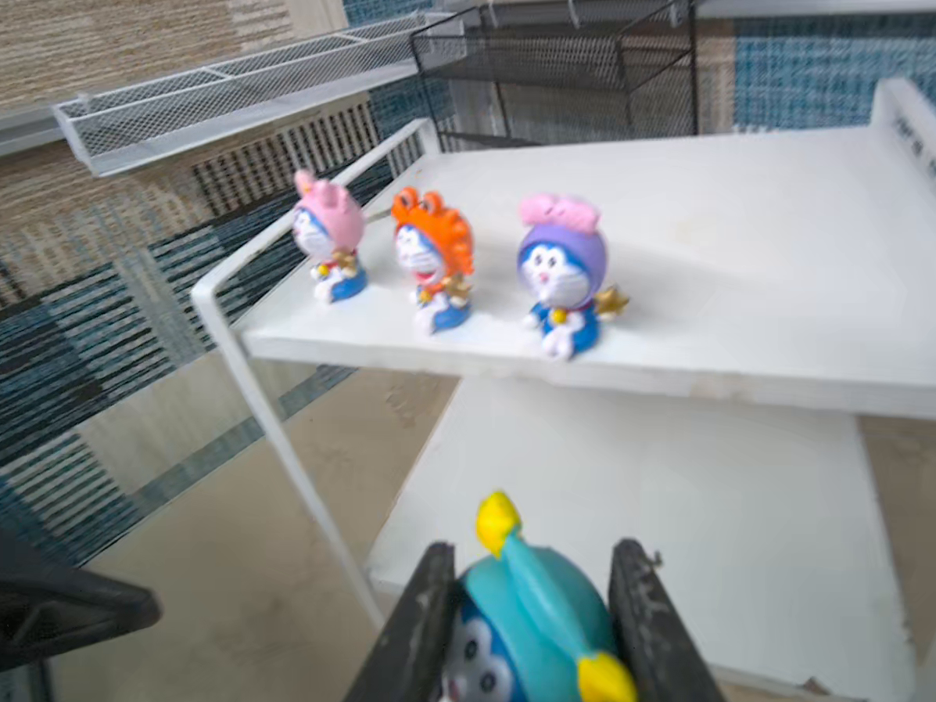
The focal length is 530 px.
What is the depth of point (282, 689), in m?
0.428
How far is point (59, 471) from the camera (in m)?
0.588
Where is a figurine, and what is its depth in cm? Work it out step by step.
Pixel: (533, 671)
Endpoints: (454, 619), (613, 651)
Size in pixels = sqrt((613 - 454)**2 + (651 - 619)**2) = 162 px
Physical size ~ 2.4 cm
Distance = focal length * physical size / size in pixels = 530 * 2.4 / 162 = 7.9 cm
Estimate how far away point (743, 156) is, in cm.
28.8
